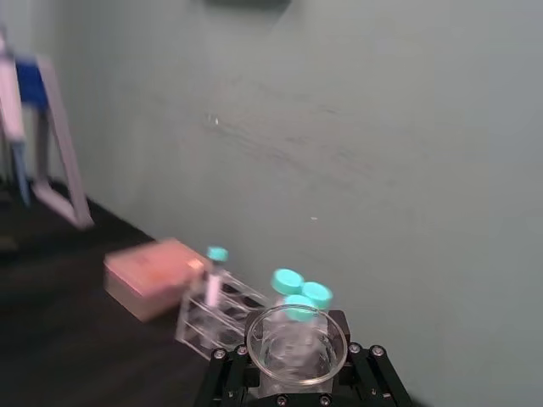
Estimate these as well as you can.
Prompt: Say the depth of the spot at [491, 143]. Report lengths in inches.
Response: I'd estimate 21.7 in.

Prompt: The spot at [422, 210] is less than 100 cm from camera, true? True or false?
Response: True

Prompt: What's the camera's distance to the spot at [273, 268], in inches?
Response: The spot at [273, 268] sits about 32.8 in away.

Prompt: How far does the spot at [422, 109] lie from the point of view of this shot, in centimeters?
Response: 59.5 cm or so.

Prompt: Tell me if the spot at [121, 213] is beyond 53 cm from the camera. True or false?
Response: True

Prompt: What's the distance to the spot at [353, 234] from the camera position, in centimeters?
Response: 70.7 cm or so.

